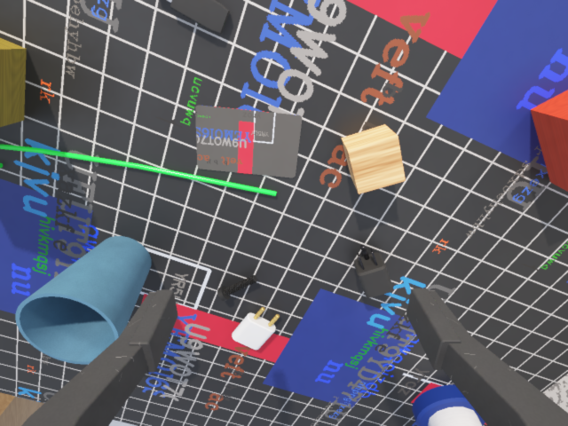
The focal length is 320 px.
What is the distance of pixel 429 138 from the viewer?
0.263 metres

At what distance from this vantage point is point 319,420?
454 millimetres

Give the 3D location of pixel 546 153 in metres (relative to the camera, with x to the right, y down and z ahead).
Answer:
(0.215, -0.048, 0.262)

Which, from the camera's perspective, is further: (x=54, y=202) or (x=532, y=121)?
(x=54, y=202)

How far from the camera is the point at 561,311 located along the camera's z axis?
0.347 meters

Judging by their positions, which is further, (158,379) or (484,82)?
(158,379)

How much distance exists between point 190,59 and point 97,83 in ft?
0.254

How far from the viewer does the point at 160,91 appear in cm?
25.1

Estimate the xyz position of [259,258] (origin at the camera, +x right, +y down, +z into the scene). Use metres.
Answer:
(-0.025, 0.046, 0.324)

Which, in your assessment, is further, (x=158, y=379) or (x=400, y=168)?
(x=158, y=379)

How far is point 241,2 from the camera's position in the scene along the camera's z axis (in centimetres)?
22.2

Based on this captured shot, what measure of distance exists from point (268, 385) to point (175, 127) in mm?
344

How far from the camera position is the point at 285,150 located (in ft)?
0.884

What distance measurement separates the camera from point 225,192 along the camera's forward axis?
0.290 meters

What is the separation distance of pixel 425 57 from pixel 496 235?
7.17 inches

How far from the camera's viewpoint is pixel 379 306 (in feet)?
1.150

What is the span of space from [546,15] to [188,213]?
1.033ft

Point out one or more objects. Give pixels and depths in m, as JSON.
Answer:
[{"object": "card", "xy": [247, 141], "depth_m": 0.267}, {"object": "bolt", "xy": [236, 287], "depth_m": 0.329}, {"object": "plug", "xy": [203, 12], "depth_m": 0.219}, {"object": "charger", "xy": [373, 273], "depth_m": 0.296}, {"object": "cube", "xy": [374, 159], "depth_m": 0.235}, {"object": "cup", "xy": [93, 286], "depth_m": 0.244}]
